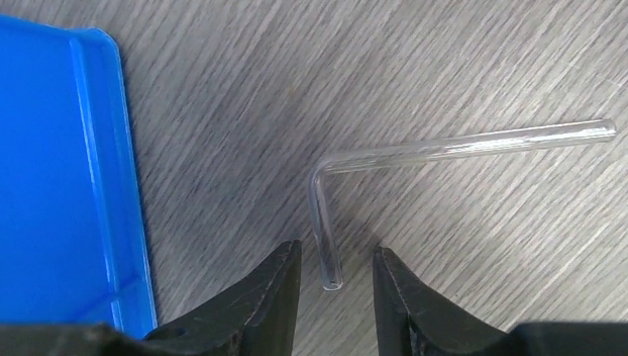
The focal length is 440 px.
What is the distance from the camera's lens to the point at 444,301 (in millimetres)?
92

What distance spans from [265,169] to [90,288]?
66 millimetres

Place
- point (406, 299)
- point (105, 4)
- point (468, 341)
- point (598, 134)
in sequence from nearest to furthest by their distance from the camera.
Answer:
1. point (468, 341)
2. point (406, 299)
3. point (598, 134)
4. point (105, 4)

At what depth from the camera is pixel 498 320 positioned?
0.147 m

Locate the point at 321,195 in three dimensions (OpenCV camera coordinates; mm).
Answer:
(3, 6, 149)

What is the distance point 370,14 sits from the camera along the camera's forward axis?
0.459ft

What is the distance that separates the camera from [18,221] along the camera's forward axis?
0.369 ft

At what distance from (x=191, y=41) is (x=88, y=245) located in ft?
0.240

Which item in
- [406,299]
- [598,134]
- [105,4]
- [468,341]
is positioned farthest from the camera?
[105,4]

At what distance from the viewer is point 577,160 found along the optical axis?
0.443 feet

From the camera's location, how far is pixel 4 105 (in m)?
0.111

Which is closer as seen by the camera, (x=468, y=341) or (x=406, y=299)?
(x=468, y=341)

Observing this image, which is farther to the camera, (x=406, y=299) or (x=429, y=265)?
(x=429, y=265)

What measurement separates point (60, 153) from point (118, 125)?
27mm

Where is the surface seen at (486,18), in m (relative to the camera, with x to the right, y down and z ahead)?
(0.053, -0.049, 0.134)

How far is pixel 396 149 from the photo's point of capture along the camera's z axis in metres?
0.142

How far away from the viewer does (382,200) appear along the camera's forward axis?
0.486 ft

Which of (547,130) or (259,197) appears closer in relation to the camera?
(547,130)

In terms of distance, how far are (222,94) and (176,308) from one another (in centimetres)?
8.3

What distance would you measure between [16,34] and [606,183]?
17.3cm

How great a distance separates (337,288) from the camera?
154mm

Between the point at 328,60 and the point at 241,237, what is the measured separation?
0.225ft

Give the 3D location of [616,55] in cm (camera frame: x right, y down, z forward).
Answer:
(9.2, -3.7, 12.8)
